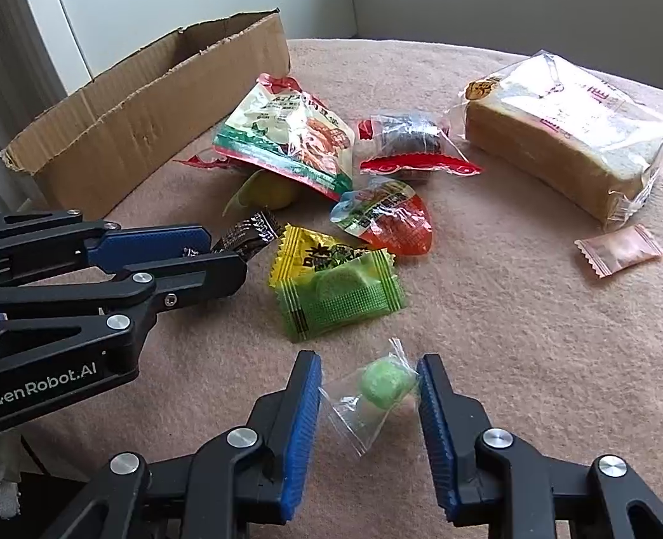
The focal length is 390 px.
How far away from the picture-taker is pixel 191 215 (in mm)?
217

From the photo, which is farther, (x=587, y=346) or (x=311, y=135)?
(x=311, y=135)

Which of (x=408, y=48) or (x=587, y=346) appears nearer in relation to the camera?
(x=587, y=346)

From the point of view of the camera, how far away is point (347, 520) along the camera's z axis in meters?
0.10

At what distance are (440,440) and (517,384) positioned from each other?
0.06 metres

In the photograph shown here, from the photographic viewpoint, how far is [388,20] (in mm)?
728

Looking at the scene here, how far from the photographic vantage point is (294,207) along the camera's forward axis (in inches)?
7.92

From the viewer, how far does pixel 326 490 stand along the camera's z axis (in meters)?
0.11

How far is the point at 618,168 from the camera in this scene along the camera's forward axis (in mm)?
140

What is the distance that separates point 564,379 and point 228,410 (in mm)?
122

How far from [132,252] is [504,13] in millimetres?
778

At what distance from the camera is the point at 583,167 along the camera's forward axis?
0.500 ft

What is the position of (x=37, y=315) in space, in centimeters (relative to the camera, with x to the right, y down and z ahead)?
(-8.8, 1.4, 9.2)

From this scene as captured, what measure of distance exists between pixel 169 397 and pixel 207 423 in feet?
0.07

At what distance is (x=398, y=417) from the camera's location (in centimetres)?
12.2

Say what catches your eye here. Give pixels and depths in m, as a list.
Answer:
- small pink sachet (616, 250): 0.140 m

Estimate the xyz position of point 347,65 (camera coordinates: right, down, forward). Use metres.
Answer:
(0.011, -0.186, 0.323)

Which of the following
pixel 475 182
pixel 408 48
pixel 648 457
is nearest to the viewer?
pixel 648 457
